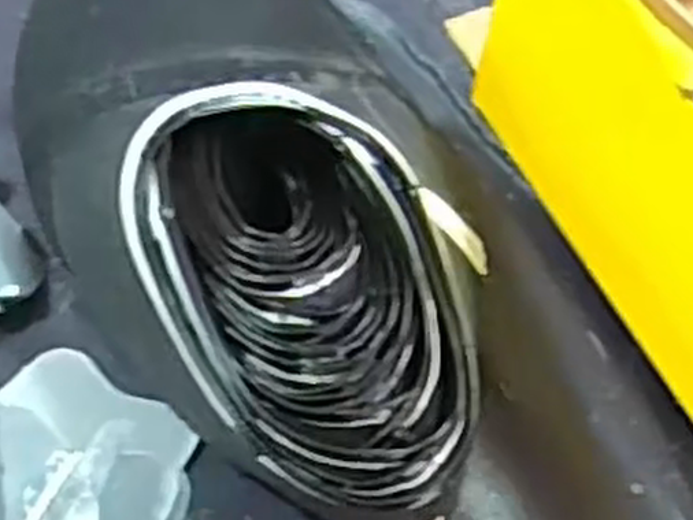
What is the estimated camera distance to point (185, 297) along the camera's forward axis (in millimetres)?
379

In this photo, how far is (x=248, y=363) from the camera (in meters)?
0.365

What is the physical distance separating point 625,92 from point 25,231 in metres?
0.252

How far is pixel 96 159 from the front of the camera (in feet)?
1.372

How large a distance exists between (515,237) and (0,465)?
25.2 centimetres

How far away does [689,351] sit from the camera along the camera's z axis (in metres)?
0.427

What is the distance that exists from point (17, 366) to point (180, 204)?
10.0 cm

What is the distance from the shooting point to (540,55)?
0.473 m

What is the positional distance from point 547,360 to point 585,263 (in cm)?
5.1

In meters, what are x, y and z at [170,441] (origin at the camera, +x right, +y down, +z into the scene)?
(-0.067, 0.070, 0.408)

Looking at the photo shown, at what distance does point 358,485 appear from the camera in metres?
0.338

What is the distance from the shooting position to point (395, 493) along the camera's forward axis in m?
0.340

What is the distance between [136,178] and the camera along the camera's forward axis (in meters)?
0.410

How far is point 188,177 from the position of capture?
1.348ft

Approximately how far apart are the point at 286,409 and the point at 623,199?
0.576ft

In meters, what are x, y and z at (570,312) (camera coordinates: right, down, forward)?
(0.094, 0.023, 0.468)

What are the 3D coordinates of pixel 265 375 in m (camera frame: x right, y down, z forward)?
(-0.028, 0.039, 0.361)

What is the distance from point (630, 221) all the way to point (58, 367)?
0.237m
